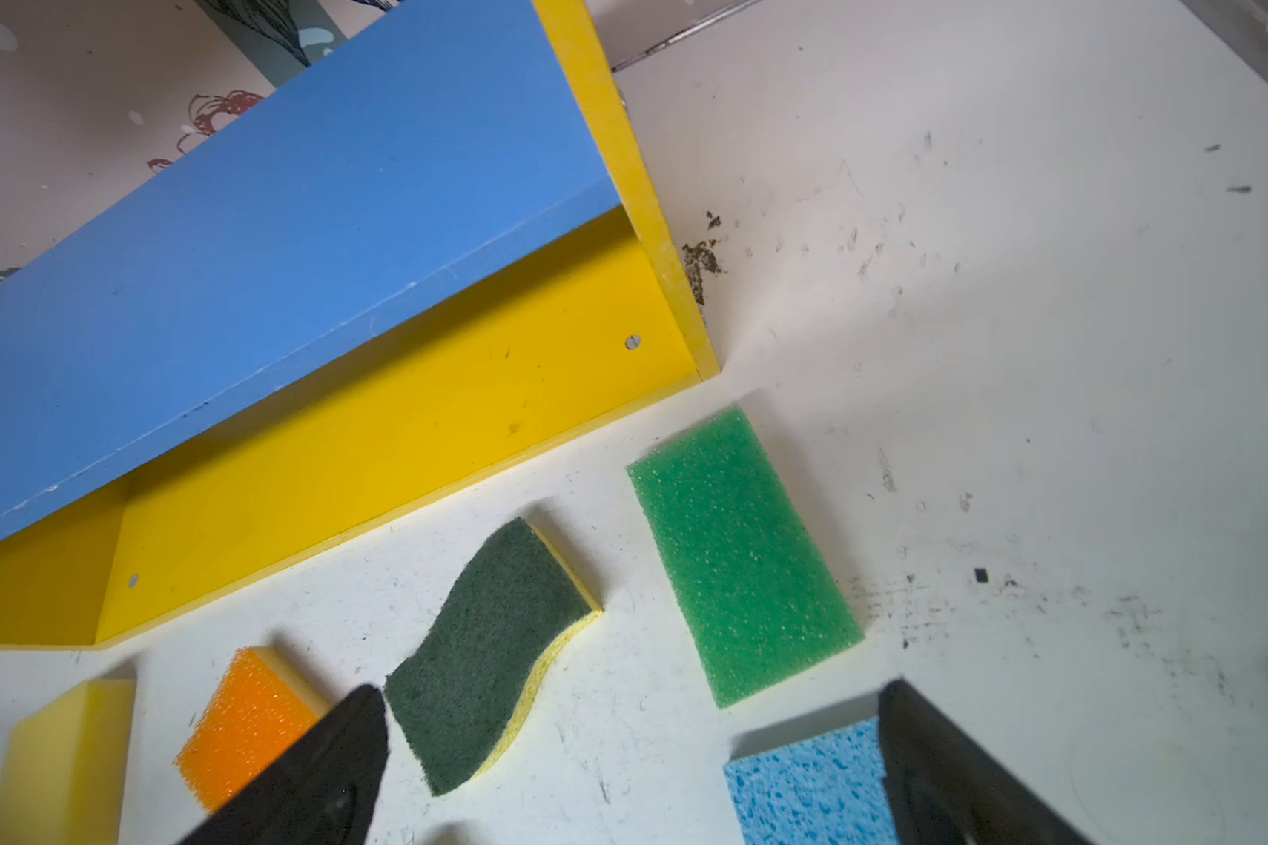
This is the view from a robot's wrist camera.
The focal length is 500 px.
Would a gripper moving from the yellow sponge at column 62, row 772 to the green sponge at column 764, row 605 need to go leftward in the frame?
no
Suppose the image were accidentally flipped top-to-bottom. On which side of centre would the yellow sponge at column 62, row 772 then be, left or right?
left
Scanning the photo bottom row first and moving up, which gets encountered later, the green sponge at column 764, row 605 or the yellow sponge at column 62, row 772?
the green sponge
